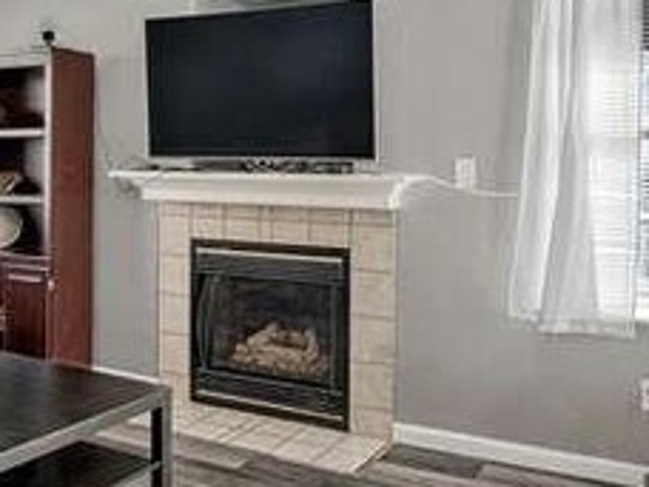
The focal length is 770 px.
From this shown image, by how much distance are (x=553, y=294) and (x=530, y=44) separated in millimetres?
958

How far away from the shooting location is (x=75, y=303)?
13.3 feet

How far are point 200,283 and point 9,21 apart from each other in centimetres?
203

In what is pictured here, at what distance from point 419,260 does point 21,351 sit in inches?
86.2

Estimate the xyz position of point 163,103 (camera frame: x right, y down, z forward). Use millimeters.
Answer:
(-798, -699, 3695)

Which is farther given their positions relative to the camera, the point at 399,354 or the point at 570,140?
the point at 399,354

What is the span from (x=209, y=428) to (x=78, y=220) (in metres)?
1.33

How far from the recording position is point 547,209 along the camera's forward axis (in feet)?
9.59

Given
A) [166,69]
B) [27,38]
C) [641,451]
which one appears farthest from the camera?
[27,38]

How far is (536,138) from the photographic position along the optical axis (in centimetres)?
291

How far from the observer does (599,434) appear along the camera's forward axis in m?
3.05

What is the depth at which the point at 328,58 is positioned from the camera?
327cm

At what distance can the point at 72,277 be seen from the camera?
4.04m

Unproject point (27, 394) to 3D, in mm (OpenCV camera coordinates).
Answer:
(-962, 471, 2508)

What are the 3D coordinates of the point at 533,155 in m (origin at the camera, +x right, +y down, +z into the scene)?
(0.79, -0.35, 2.93)

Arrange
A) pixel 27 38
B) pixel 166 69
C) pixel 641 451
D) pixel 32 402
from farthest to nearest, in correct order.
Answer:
1. pixel 27 38
2. pixel 166 69
3. pixel 641 451
4. pixel 32 402

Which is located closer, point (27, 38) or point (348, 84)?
point (348, 84)

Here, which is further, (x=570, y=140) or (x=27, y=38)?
(x=27, y=38)

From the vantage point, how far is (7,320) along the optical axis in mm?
4117

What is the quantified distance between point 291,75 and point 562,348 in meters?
1.58

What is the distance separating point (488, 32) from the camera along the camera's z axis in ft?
10.1

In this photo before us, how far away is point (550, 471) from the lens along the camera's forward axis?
3143mm

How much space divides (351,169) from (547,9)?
3.44 feet
